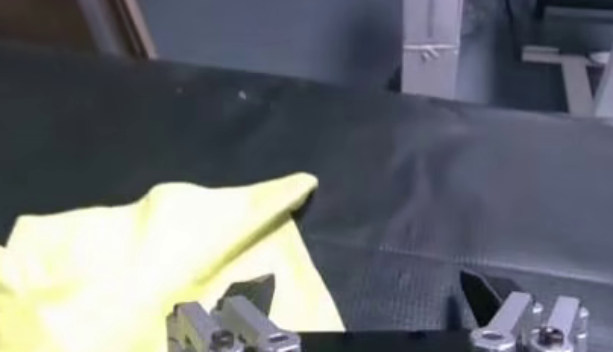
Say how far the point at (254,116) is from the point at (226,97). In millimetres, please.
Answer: about 32 millimetres
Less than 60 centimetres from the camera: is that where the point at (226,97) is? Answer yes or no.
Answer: yes
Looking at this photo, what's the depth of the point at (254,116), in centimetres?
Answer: about 34 centimetres
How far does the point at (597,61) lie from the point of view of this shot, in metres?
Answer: about 1.60 metres
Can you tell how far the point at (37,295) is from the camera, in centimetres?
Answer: about 25 centimetres
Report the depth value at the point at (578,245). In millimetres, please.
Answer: about 238 millimetres
